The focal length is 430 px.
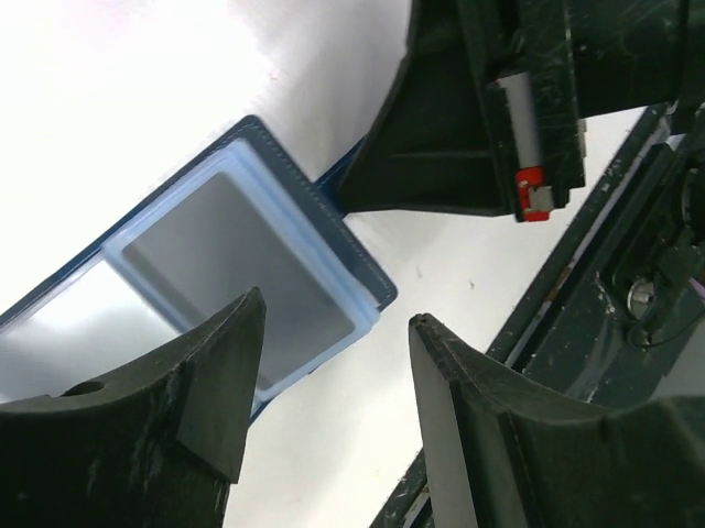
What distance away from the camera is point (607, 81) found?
117 mm

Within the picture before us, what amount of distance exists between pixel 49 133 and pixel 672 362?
0.417 meters

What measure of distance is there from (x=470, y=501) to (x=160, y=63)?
18.4 centimetres

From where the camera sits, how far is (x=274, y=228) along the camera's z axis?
0.583 feet

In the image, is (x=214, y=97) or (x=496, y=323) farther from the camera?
(x=496, y=323)

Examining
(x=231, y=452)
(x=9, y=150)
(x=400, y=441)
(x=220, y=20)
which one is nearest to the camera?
(x=231, y=452)

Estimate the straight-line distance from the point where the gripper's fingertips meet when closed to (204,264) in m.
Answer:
0.064

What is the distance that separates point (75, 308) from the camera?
16.3 cm

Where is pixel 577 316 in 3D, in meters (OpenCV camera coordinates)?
(0.148, 0.031, 0.285)

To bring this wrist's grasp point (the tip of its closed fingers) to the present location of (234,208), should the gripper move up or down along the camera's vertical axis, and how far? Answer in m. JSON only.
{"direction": "up", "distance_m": 0.043}

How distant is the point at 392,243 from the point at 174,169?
108 millimetres

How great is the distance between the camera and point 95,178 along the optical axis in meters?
0.167

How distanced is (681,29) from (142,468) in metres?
0.147

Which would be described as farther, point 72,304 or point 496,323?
point 496,323

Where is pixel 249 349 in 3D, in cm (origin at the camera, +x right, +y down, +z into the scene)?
(-3.2, 2.5, 13.2)

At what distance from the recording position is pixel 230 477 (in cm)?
11.3

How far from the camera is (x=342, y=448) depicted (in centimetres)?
22.5

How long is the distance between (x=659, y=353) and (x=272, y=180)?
1.037ft

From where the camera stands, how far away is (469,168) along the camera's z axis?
0.159m

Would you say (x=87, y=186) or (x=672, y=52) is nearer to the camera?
(x=672, y=52)

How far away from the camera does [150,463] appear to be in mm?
69

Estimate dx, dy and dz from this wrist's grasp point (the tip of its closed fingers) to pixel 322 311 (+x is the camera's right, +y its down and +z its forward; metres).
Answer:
(-0.008, 0.000, 0.037)

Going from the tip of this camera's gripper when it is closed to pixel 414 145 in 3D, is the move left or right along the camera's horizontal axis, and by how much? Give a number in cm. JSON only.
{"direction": "right", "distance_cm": 2.9}

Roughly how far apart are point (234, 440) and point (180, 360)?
0.107 ft

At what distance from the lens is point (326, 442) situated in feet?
0.726

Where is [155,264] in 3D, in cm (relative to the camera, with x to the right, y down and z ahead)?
(-7.8, -0.2, 16.8)

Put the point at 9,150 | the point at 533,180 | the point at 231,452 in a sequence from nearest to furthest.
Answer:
the point at 231,452, the point at 533,180, the point at 9,150
